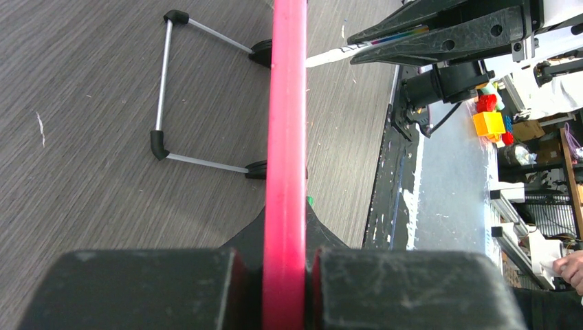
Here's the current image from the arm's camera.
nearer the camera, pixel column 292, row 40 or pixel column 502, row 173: Pixel column 292, row 40
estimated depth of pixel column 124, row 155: 0.245 meters
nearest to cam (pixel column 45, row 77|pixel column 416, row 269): Pixel column 416, row 269
